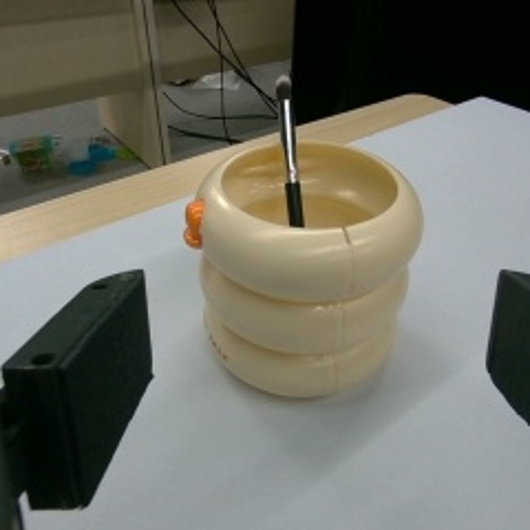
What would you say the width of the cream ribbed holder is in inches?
4.1
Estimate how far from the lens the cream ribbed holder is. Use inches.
7.3
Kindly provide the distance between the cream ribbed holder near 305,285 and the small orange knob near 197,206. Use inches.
2.3
